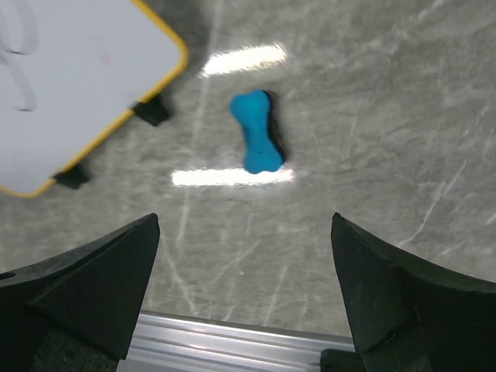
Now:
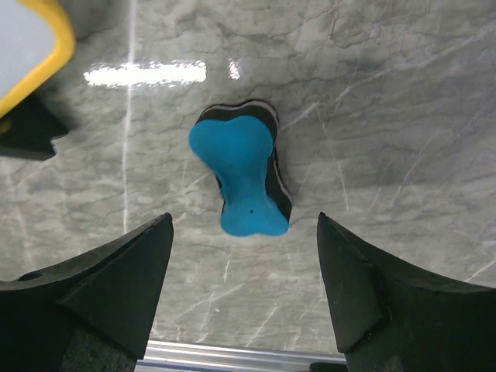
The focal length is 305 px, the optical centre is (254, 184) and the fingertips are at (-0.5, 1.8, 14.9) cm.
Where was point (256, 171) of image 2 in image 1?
[261, 122]
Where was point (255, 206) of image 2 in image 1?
[261, 147]
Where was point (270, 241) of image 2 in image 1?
[278, 192]
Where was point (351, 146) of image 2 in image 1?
[316, 114]
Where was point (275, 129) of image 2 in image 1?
[273, 100]
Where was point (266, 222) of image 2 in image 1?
[268, 159]
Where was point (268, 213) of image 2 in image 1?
[269, 152]
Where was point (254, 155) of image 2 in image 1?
[260, 112]
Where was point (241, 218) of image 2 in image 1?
[254, 158]
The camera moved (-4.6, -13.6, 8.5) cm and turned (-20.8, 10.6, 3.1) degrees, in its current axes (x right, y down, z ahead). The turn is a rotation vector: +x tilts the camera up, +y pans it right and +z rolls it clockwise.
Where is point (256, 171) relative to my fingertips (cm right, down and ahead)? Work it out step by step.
Match in image 1: (261, 122)
Lens distortion: small
Corrected for the turn = (261, 122) rotated by (20.8, -10.6, -3.1) degrees = (193, -10)
Shift in y = -10 − 171 = -181 px
Pixels from centre = -10 − 184 = -194 px
Depth = (focal length × move down − pixels from centre × move ahead) / shift = (305 × (-13.6) − (-194) × 8.5) / (-181) = (-4148 − (-1649)) / (-181) = -2499 / (-181) = 13.8 cm
Right of the camera = (x − centre x) × depth / focal length = (256 − 254) × 13.8 / 305 = 0.1 cm
Down from the camera = (y − centre y) × depth / focal length = (171 − 184) × 13.8 / 305 = -0.6 cm
Offset = (right, down, depth) − fingertips = (0.1, -0.6, 13.8) − (-0.5, 1.8, 14.9) = (0.6, -2.4, -1.1) cm
Between the fingers? no
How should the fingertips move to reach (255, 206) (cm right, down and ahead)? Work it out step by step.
Match in image 1: (261, 147)
Lens distortion: small
Corrected for the turn = (261, 147) rotated by (20.8, -10.6, -3.1) degrees = (195, 23)
Shift in y = 23 − 206 = -183 px
Pixels from centre = 23 − 184 = -161 px
Depth = (focal length × move down − pixels from centre × move ahead) / shift = (305 × (-13.6) − (-161) × 8.5) / (-183) = (-4148 − (-1368.5)) / (-183) = -2779.5 / (-183) = 15.2 cm
Right of the camera = (x − centre x) × depth / focal length = (255 − 254) × 15.2 / 305 = 0.0 cm
Down from the camera = (y − centre y) × depth / focal length = (206 − 184) × 15.2 / 305 = 1.1 cm
Offset = (right, down, depth) − fingertips = (0.0, 1.1, 15.2) − (-0.5, 1.8, 14.9) = (0.5, -0.7, 0.3) cm
Between the fingers? maybe
